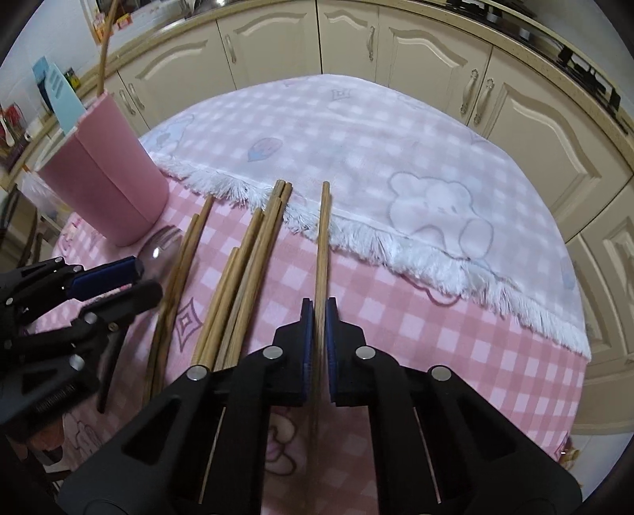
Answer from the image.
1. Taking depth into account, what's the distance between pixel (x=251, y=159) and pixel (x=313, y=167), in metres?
0.053 m
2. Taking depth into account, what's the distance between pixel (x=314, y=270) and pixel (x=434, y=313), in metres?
0.074 m
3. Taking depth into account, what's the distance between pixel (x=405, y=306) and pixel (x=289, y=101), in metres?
0.225 m
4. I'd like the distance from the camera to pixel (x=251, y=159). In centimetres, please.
18.7 cm
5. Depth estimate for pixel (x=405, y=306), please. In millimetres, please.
128 mm
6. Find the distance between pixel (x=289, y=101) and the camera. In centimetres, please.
22.7 cm
